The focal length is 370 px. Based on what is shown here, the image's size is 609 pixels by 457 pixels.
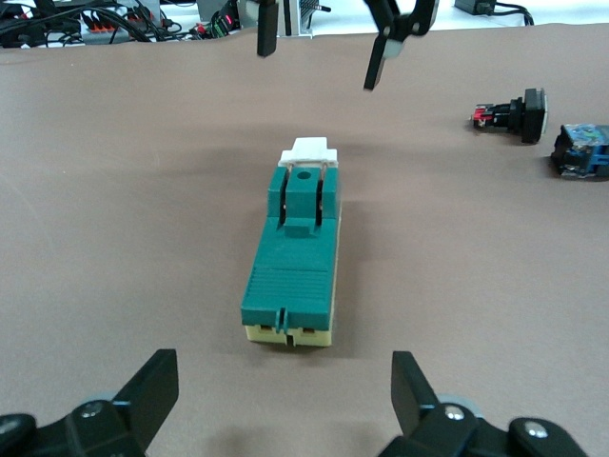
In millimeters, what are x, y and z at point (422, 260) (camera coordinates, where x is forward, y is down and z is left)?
(233, 18, -72)

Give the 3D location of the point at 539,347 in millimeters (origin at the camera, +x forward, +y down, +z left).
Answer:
(184, 58, -116)

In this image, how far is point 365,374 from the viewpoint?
178 mm

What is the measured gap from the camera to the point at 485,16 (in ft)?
2.523

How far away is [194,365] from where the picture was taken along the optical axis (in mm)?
186

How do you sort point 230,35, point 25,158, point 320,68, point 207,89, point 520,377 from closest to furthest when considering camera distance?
point 520,377 → point 25,158 → point 207,89 → point 320,68 → point 230,35

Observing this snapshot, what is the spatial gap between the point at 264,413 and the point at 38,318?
148mm

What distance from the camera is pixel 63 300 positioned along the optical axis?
222 mm

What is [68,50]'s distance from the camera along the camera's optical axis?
2.206ft

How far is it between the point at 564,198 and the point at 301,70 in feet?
1.237

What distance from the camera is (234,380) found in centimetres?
17.9

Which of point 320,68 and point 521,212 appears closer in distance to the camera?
point 521,212

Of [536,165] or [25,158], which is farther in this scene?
[25,158]

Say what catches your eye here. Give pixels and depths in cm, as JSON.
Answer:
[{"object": "load switch", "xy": [293, 256], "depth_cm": 19.8}]

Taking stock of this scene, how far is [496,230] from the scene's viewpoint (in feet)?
0.823

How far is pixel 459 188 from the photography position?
290mm

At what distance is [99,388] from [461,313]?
19.0cm

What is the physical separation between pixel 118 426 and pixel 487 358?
163mm
